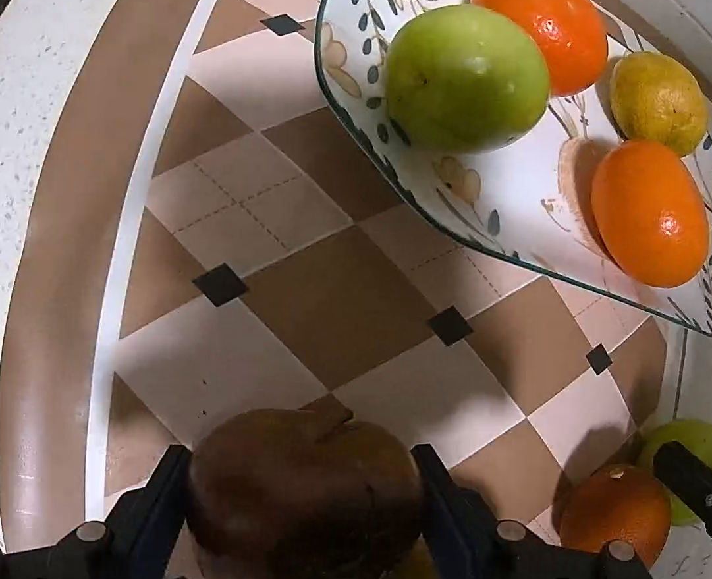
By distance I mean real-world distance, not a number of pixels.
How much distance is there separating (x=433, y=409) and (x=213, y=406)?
7.8cm

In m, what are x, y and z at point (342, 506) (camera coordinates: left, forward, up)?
(0.002, 0.074, -0.044)

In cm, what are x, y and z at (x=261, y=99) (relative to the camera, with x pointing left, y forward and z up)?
(3.4, 14.1, 7.4)

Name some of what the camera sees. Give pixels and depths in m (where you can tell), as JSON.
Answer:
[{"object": "yellow citrus", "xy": [657, 102]}, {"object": "green apple", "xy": [465, 77], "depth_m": 0.104}, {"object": "dark brown fruit", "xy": [305, 512], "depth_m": 0.071}, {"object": "orange", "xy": [614, 516], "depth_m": 0.113}, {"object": "flowered plate", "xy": [512, 193], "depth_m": 0.150}]

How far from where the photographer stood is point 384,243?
0.472ft

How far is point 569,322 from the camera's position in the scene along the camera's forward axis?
0.159m

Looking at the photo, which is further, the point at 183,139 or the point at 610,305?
the point at 610,305

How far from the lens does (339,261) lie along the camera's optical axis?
0.139 meters

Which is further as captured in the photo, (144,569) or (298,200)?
(298,200)

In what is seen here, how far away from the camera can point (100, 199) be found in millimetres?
123

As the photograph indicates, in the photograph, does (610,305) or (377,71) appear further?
(610,305)

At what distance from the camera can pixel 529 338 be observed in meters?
0.153

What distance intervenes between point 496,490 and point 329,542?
101 mm

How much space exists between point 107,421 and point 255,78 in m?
0.141

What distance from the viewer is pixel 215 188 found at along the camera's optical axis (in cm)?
13.3

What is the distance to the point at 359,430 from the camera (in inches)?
3.79

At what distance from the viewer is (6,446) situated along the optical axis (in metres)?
0.102

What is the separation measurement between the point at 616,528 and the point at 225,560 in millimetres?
139
